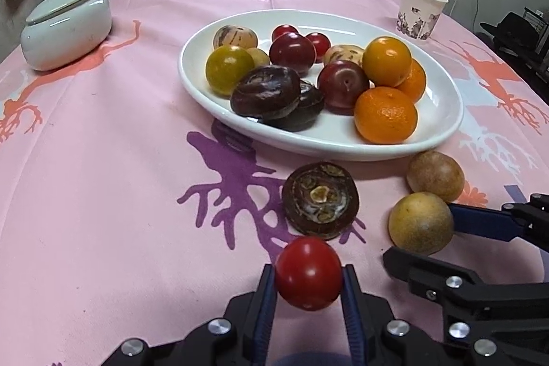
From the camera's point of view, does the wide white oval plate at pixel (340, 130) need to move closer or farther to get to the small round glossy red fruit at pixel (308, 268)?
closer
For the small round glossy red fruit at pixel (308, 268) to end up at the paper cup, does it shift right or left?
right
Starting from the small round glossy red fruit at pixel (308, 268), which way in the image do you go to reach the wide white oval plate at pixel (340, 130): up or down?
up
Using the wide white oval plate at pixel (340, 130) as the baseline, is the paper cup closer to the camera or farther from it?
farther
